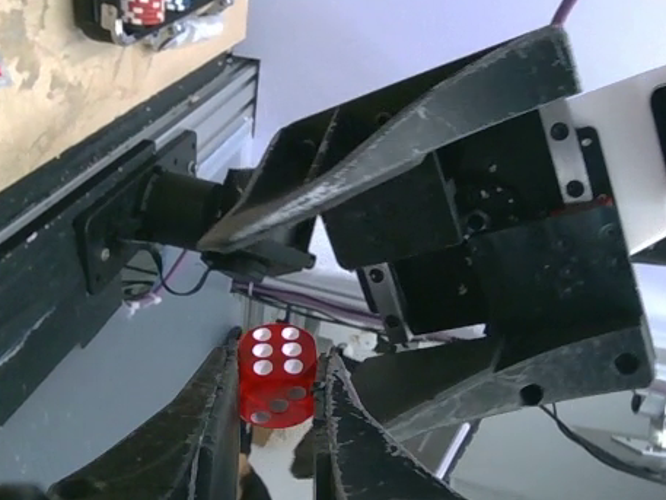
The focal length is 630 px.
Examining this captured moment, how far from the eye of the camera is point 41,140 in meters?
0.390

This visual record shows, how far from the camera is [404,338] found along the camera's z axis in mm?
256

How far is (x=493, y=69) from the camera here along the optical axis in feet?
0.614

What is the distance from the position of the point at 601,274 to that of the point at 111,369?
462mm

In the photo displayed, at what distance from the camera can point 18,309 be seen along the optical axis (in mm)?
398

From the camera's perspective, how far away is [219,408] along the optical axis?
0.103 metres

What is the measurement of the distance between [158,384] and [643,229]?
1.882 ft

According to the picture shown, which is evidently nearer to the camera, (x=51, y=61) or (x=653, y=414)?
(x=51, y=61)

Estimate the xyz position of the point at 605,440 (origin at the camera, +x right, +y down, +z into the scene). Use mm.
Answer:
(368, 258, 851)

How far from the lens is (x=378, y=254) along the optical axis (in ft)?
0.736

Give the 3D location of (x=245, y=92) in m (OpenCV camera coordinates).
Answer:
(-0.106, -0.190, 0.758)

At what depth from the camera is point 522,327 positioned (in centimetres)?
22.0

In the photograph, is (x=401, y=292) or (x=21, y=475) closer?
(x=401, y=292)

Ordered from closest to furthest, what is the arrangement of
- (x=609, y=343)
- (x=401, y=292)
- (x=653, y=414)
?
(x=609, y=343) < (x=401, y=292) < (x=653, y=414)

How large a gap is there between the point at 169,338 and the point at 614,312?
55.7cm

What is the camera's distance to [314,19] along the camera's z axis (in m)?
0.730

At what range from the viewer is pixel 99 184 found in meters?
0.467

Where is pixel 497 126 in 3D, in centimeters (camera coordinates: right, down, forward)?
(5.4, -4.1, 20.7)

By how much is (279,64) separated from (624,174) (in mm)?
613

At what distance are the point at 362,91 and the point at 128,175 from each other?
351 millimetres

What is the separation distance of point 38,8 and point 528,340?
0.327 metres

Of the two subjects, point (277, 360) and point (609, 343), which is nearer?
point (277, 360)

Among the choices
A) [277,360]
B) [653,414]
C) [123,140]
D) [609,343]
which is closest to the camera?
[277,360]
